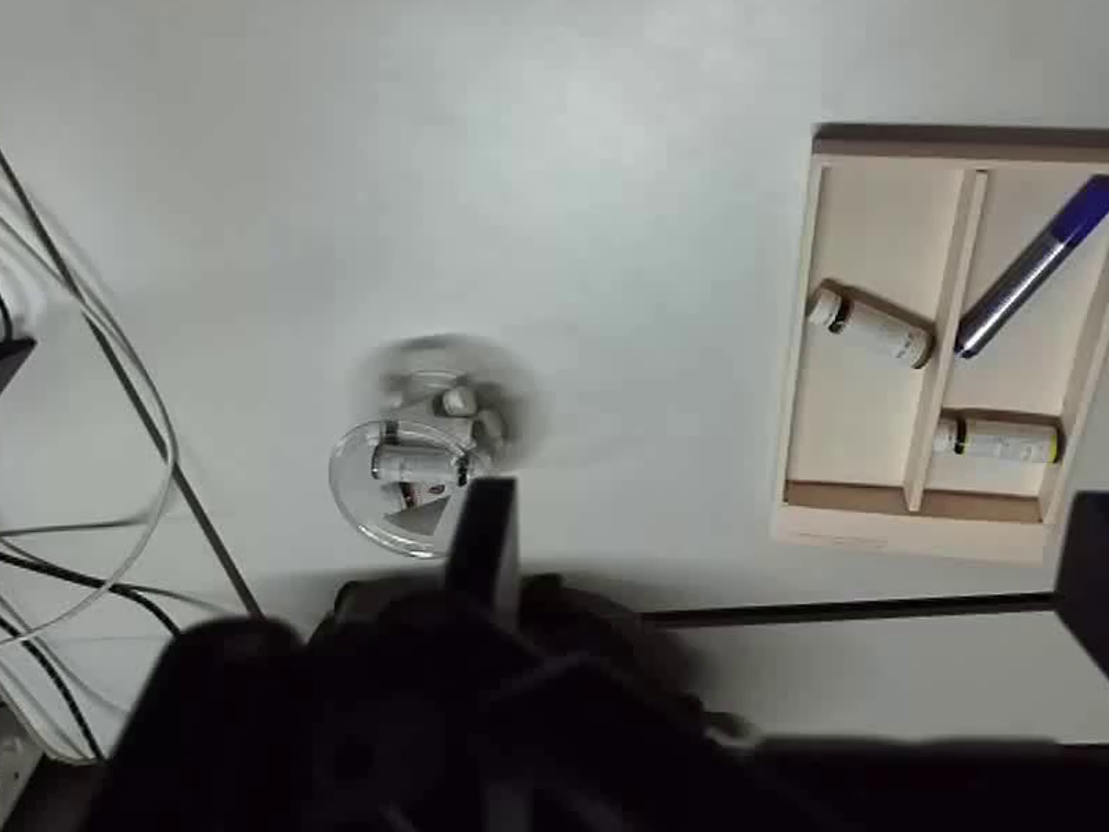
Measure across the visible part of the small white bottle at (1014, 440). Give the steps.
Real size: about 7.6 cm
Edge pixels: (936, 432), (1059, 445)
Size in the image = sqrt((1059 - 936)^2 + (445 - 432)^2) = 124 px
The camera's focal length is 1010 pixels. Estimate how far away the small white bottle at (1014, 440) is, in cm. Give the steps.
Distance = focal length * real size / size in the image = 1010 * 7.6 / 124 = 61.9 cm
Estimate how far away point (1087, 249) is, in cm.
59.0
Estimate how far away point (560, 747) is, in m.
0.09
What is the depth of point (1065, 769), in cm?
9.5
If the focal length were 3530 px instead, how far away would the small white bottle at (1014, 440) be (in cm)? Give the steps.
Distance = focal length * real size / size in the image = 3530 * 7.6 / 124 = 216.4 cm
